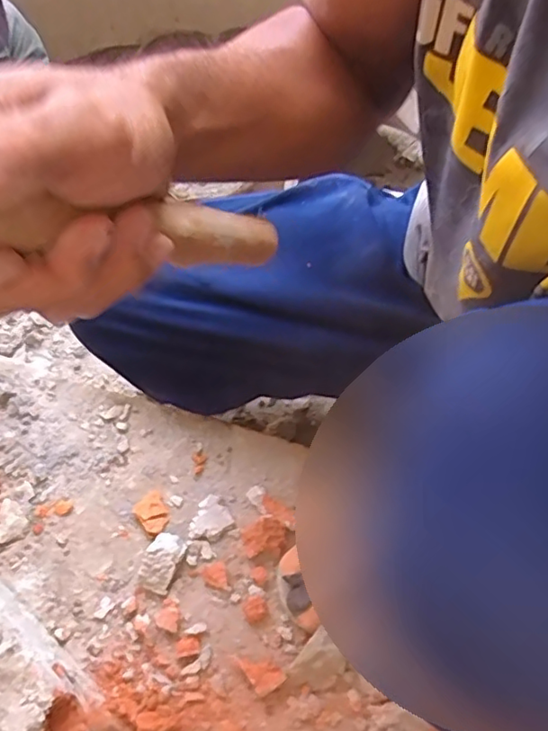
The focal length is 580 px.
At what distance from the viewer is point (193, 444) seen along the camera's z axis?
1.987 feet

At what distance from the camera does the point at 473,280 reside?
32.5cm

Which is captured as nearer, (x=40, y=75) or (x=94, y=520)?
(x=40, y=75)

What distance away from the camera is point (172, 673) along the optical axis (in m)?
0.54

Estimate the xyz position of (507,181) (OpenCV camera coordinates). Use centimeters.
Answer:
(10.1, -7.9, 25.1)

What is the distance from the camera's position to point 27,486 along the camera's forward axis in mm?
580

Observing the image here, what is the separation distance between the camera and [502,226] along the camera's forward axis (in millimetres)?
267

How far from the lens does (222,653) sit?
0.55 metres

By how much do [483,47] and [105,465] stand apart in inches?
19.40

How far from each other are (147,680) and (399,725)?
0.771 feet

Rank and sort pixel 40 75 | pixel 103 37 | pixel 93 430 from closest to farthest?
pixel 40 75, pixel 93 430, pixel 103 37

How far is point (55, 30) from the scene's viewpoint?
158.3 centimetres

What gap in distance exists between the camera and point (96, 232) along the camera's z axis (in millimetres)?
201

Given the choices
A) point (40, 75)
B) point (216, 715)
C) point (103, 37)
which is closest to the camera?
point (40, 75)

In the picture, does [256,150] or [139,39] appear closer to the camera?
[256,150]

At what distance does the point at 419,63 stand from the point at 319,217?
22.4 cm

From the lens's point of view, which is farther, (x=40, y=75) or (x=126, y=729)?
(x=126, y=729)

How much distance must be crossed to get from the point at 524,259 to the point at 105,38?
1.79 meters

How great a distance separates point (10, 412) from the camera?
1.981 ft

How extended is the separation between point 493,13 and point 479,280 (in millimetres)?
128

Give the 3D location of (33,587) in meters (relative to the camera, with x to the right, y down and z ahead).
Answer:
(-0.225, 0.208, 0.544)

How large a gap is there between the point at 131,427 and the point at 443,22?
0.46 meters

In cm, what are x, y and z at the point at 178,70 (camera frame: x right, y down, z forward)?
(-4.2, -13.1, 25.7)
